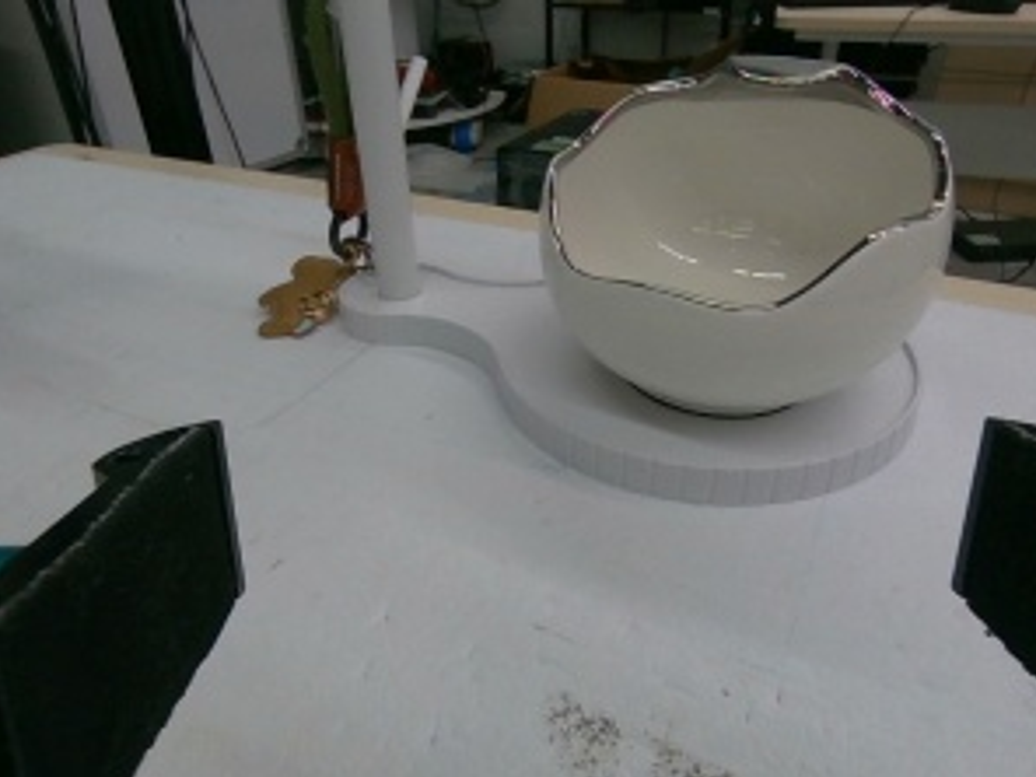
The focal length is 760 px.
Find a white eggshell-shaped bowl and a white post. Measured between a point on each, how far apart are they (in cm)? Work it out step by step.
White eggshell-shaped bowl: at (747, 201), depth ≈ 30.2 cm
White post: at (376, 78), depth ≈ 30.6 cm
Gap across the image ≈ 15.7 cm
Depth gap = 30.6 - 30.2 = 0.4 cm
Total distance = sqrt(gap across the image^2 + depth gap^2) = sqrt(15.7^2 + 0.4^2) = 15.7 cm
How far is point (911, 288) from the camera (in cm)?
22.8
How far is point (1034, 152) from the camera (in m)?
1.855
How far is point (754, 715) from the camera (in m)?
0.190
